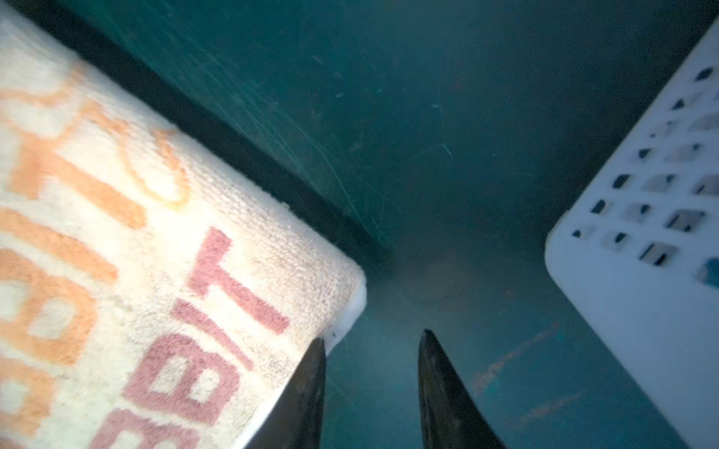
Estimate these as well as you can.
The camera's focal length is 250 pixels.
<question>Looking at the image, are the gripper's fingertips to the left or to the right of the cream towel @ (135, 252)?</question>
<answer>right</answer>
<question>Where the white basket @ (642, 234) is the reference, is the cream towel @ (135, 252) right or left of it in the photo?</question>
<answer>left</answer>
